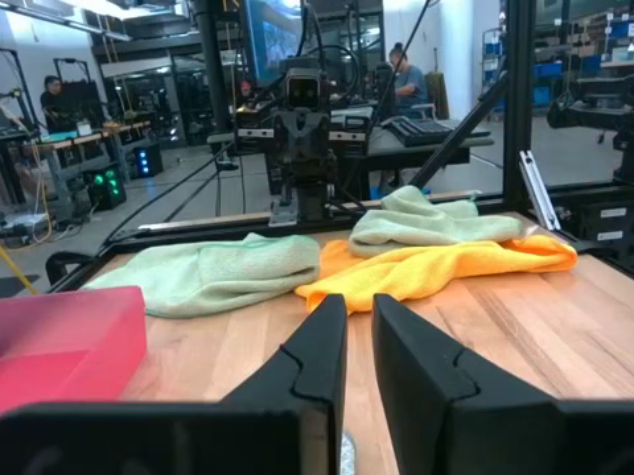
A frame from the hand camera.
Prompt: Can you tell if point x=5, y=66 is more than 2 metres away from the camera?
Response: Yep

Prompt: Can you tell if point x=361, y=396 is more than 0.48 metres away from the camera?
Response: Nope

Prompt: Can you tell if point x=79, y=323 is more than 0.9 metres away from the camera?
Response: Nope

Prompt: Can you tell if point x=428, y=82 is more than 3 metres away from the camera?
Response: Yep

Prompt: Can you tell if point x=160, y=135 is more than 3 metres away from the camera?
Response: Yep

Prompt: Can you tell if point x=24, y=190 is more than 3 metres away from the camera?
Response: Yep

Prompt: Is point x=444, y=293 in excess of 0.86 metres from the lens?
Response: Nope

